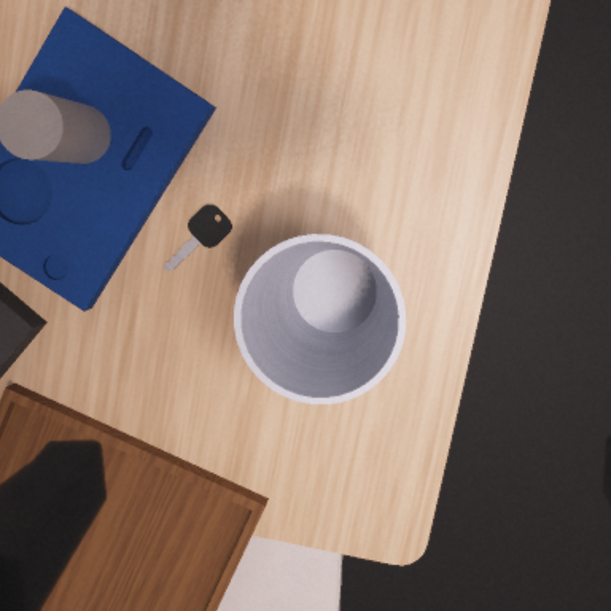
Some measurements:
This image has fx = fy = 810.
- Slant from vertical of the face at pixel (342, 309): 90 degrees
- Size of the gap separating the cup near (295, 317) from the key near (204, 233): 0.04 m
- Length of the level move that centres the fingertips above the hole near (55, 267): 0.18 m
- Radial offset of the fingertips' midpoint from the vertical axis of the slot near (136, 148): 0.14 m
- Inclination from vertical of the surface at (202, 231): 89 degrees
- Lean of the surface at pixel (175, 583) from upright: 90 degrees
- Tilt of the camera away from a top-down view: 10 degrees
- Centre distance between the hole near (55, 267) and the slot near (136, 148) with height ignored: 0.08 m
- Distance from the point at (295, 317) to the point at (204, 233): 0.07 m
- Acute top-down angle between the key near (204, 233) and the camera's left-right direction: 44 degrees
